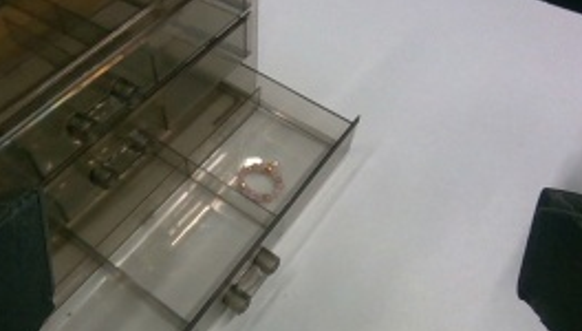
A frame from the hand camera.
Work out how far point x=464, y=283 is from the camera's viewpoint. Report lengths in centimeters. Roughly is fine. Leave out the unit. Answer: 26
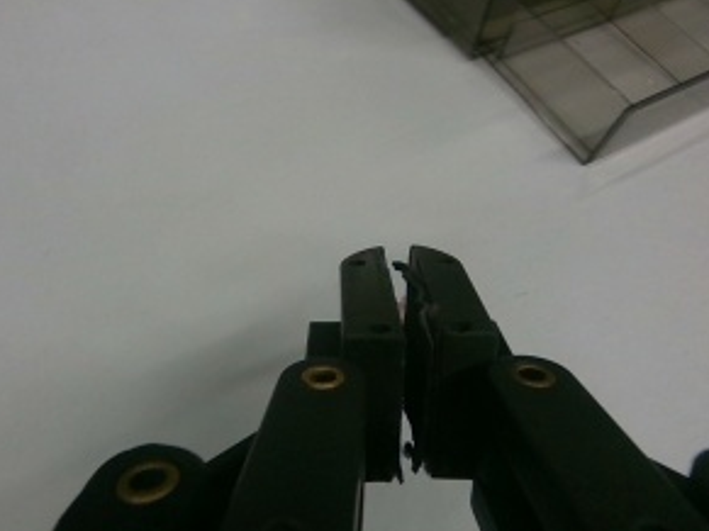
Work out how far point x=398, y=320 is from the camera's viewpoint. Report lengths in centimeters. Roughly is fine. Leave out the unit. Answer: 8
